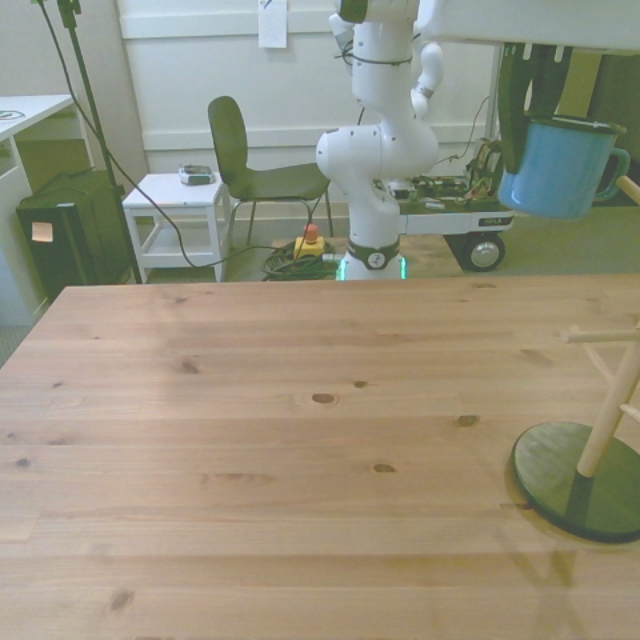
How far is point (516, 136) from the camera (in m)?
0.440
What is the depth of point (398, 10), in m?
0.803
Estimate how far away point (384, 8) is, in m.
0.799
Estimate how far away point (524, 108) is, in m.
0.432
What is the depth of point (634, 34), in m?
0.412
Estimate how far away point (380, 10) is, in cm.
80.2
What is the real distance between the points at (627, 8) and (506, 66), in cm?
9.5
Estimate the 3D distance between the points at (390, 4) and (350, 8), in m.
0.061
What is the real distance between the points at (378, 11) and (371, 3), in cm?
1.9
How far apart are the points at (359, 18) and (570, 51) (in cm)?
49.2
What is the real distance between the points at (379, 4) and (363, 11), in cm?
2.5
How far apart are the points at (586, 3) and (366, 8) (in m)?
0.476
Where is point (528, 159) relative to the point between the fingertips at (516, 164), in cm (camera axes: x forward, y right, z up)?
-1.2, 0.5, 0.1
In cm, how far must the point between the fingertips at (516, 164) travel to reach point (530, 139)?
2.4
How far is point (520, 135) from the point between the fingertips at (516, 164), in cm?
2.8
